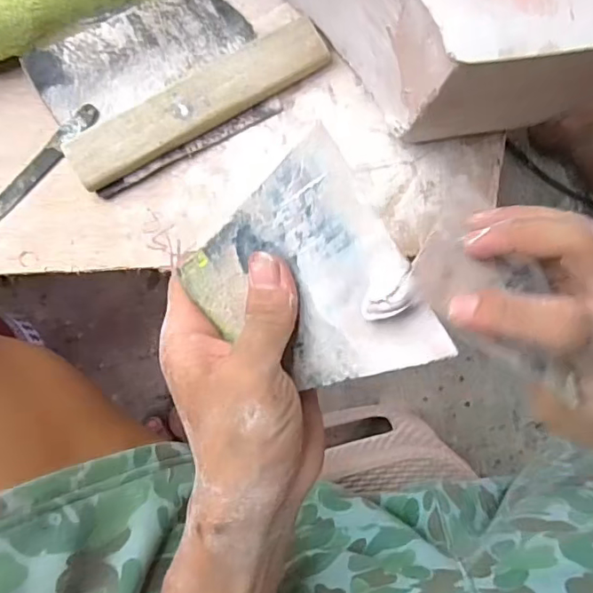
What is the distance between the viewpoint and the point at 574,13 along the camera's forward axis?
0.260 m

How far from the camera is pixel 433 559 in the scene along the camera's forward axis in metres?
0.342

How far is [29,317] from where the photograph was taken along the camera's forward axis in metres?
0.622

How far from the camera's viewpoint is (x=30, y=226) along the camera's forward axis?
0.378 m

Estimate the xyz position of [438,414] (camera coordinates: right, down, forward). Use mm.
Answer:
(173, 143, 653)

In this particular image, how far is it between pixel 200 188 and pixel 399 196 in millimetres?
148

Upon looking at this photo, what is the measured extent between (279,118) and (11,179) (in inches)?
7.72

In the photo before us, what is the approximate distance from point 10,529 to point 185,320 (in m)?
0.132

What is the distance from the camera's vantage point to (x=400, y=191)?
39.6 cm

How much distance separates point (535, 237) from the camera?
24.0cm

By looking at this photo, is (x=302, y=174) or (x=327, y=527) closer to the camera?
(x=302, y=174)

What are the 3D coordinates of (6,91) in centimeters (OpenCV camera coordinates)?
(-21.2, -15.0, 39.1)

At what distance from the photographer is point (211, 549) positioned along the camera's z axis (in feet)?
0.808

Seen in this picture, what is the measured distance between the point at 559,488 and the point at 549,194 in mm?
427

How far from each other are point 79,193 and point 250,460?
0.815 feet

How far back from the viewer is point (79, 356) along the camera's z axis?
619 mm

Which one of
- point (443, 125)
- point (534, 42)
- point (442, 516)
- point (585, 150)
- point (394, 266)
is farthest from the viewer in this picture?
point (585, 150)

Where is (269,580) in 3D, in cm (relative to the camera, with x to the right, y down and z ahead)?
(-1.3, 13.8, 26.7)

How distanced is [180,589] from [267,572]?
0.041 meters

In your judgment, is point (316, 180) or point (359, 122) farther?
point (359, 122)

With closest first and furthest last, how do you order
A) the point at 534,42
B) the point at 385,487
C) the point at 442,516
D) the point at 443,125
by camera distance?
the point at 534,42
the point at 443,125
the point at 442,516
the point at 385,487

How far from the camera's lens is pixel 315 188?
0.241 meters
